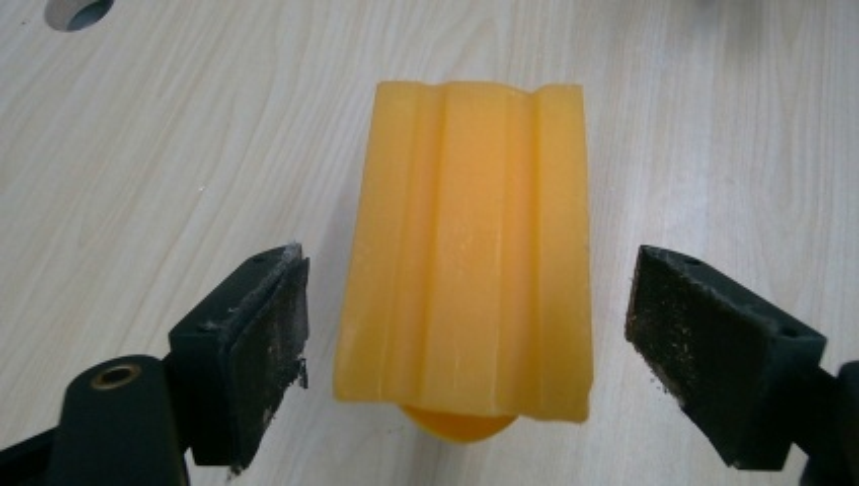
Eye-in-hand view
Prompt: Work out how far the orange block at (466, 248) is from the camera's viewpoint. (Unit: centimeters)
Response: I'd say 12.9 cm.

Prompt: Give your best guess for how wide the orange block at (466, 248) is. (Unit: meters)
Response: Maybe 0.069 m.

